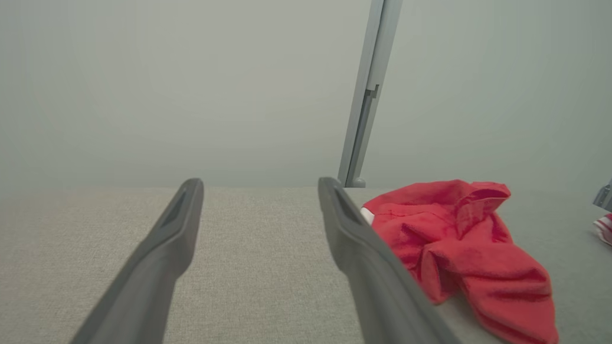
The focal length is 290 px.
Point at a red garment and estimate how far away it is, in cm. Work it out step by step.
Location: (439, 227)
Opposite edges: (428, 182), (501, 337)
Size in the image = sqrt((501 - 428)^2 + (337 - 182)^2) = 171 px
Actual size ≈ 15.6 cm
Depth = focal length * actual size / size in the image = 290 * 15.6 / 171 = 26.5 cm
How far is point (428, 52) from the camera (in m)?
0.69
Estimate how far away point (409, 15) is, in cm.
65.2
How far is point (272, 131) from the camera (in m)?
0.71
